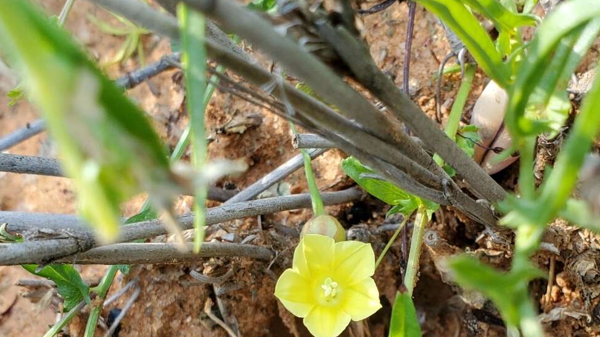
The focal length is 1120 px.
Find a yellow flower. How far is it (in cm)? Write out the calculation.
Pixel: (328, 285)
Endpoints: (306, 326), (354, 241)
Apparent size = √((354 − 306)² + (326 − 241)²) = 98 px
Real size ≈ 2.1 cm
Depth = focal length × real size ÷ apparent size = 1120 × 2.1 ÷ 98 = 24.0 cm
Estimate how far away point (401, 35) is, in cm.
28.2
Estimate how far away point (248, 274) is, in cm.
26.6
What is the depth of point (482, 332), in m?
0.261
